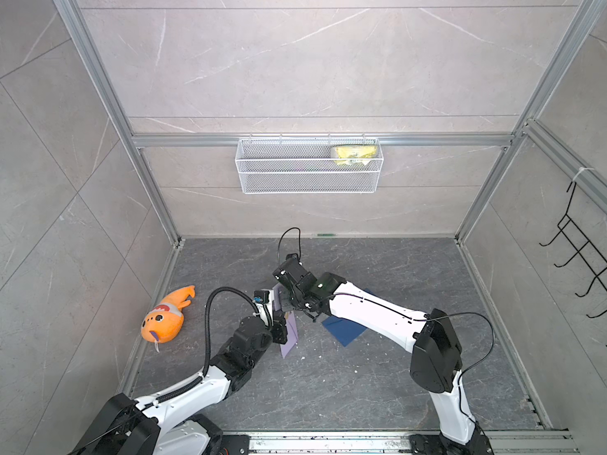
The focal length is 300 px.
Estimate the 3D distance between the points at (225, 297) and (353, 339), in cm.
45.6
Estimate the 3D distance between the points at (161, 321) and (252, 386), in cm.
32.8
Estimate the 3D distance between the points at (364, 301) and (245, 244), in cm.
74.6
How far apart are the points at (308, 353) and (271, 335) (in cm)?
22.4
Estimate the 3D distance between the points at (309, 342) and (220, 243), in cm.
55.8
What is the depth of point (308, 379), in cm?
87.0
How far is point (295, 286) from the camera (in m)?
0.658
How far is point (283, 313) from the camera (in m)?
0.837
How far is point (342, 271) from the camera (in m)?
1.124
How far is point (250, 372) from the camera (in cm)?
65.4
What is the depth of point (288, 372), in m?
0.883
